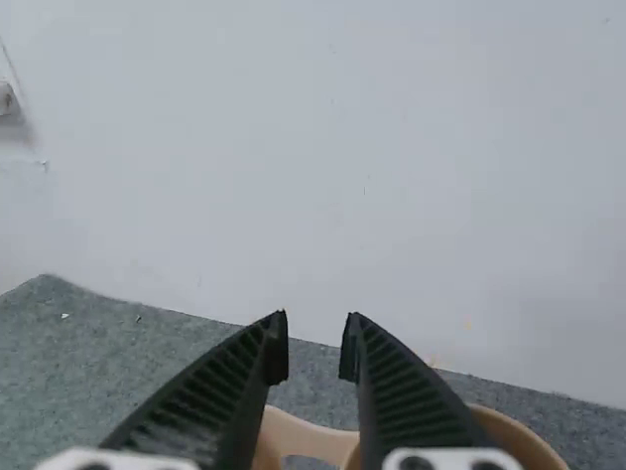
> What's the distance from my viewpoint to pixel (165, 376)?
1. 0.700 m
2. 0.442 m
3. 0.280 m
2. 0.442 m
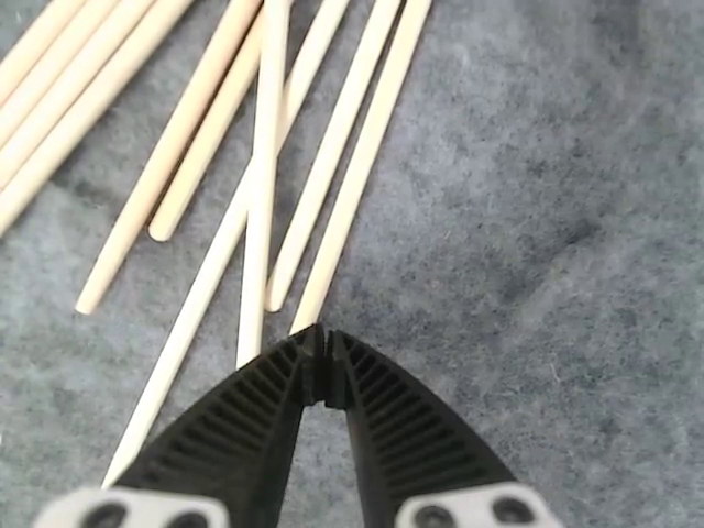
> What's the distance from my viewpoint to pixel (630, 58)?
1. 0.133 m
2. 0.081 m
1. 0.133 m
